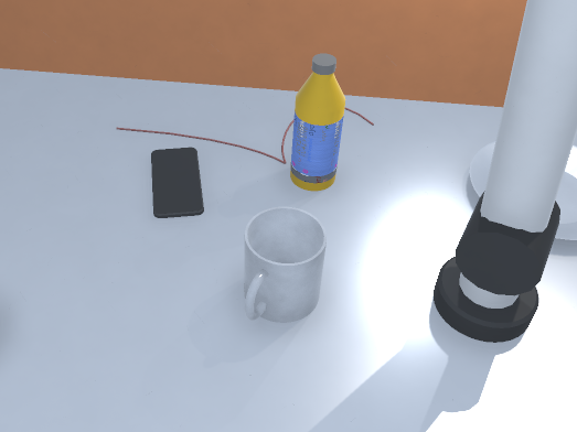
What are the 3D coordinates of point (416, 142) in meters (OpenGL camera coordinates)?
(0.195, 0.113, -1.052)

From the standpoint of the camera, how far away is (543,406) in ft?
2.421

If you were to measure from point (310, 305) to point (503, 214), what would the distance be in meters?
0.239

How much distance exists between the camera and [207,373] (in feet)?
2.425

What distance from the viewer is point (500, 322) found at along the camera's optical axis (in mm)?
770

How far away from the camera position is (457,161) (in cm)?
102.4

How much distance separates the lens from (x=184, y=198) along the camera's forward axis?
3.030 feet

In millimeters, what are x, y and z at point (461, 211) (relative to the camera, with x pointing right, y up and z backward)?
(236, 7, -947)

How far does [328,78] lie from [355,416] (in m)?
0.407

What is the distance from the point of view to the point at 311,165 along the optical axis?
0.929 m

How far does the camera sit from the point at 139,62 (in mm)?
1327

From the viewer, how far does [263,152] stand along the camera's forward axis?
1012 millimetres

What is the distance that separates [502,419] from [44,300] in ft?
1.740

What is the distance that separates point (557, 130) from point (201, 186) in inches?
19.23
